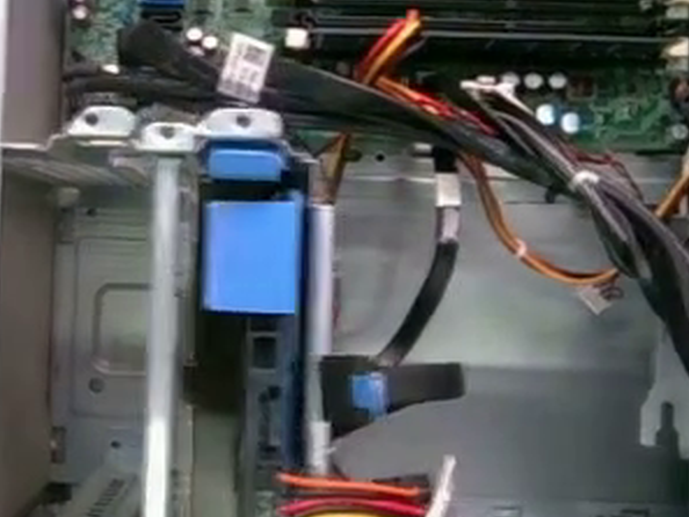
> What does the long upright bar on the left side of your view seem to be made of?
Metal
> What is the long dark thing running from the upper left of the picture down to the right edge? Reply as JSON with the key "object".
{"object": "bundle of cables"}
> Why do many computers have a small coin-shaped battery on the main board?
It keeps the clock running and can preserve firmware settings while the computer is unplugged.
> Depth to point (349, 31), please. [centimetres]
32.8 centimeters.
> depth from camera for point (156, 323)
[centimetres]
21.7 centimeters.
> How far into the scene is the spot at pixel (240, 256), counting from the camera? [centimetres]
21.6 centimeters.
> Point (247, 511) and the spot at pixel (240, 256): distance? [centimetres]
6.0 centimeters.
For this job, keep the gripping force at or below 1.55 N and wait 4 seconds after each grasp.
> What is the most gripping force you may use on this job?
1.55 N
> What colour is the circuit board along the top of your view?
Green
